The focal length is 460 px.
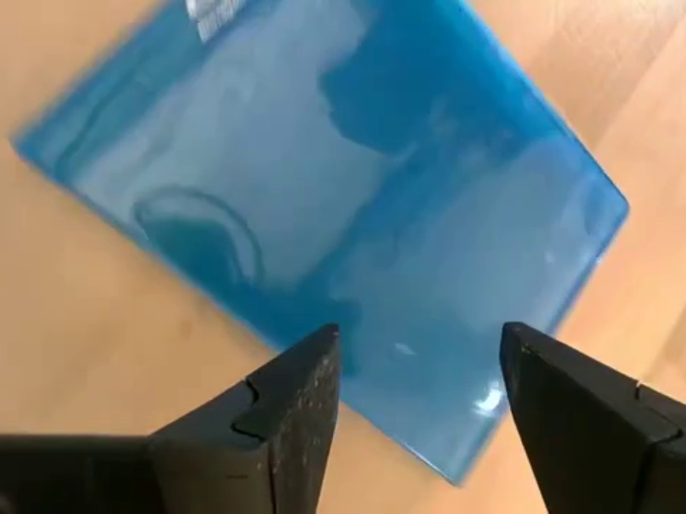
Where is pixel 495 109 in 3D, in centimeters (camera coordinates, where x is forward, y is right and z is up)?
(18.4, 6.2, 6.0)

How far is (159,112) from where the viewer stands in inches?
5.60

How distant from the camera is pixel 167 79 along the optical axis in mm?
143

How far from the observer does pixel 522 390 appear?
87 mm

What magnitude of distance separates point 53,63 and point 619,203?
0.228 metres

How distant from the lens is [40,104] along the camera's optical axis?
13.2 centimetres

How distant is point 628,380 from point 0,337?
150 mm

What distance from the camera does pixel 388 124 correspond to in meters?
0.168

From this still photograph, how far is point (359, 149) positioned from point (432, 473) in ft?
0.414

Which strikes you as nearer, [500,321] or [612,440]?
[612,440]

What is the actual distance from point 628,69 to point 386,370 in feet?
0.604

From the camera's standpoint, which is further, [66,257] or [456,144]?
[456,144]

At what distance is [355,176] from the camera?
164mm

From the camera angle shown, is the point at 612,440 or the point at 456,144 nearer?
the point at 612,440

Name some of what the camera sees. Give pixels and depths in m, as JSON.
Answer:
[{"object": "case", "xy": [332, 214], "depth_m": 0.161}]

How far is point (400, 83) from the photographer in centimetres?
16.9

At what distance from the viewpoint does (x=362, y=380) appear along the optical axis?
0.164 m

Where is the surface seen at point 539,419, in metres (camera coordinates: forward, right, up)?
(0.080, 0.035, -0.029)
